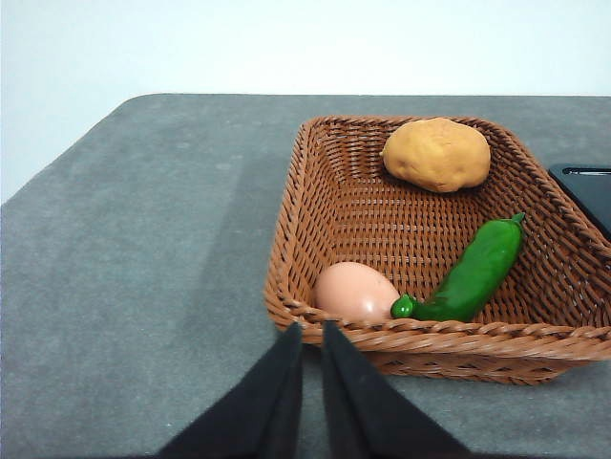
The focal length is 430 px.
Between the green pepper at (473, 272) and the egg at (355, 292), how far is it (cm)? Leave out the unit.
8.1

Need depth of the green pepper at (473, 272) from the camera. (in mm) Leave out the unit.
271

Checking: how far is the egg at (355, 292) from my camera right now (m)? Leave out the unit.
0.243

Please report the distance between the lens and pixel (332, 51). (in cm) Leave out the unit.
67.3

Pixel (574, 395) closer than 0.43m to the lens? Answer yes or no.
yes

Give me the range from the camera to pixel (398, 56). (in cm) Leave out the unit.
67.7

